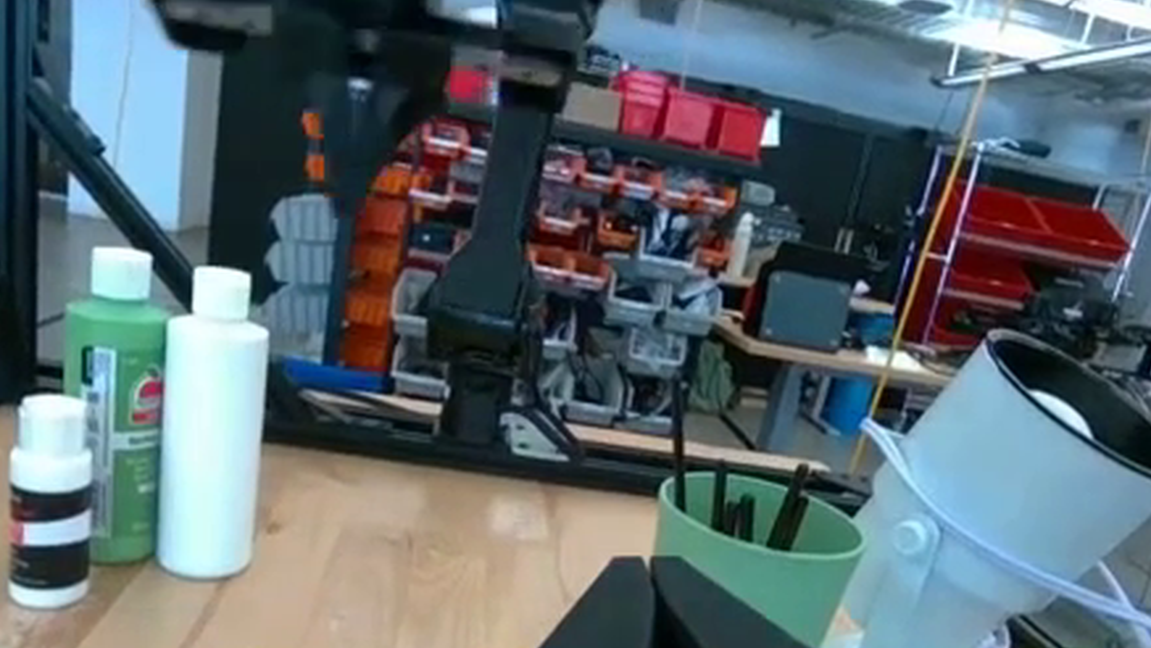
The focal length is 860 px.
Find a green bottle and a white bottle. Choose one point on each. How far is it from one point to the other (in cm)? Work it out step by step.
Green bottle: pixel (114, 322), depth ≈ 40.3 cm
White bottle: pixel (214, 346), depth ≈ 42.0 cm
Offset across the image ≈ 4.2 cm
Depth offset = 42.0 − 40.3 = 1.7 cm
Straight-line distance = √(offset across the image² + depth offset²) = √(4.2² + 1.7²) = 4.5 cm
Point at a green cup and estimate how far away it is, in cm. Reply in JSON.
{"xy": [786, 583], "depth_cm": 32.3}
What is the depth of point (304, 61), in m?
0.354
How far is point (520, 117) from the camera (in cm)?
64.3
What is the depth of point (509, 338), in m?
0.657
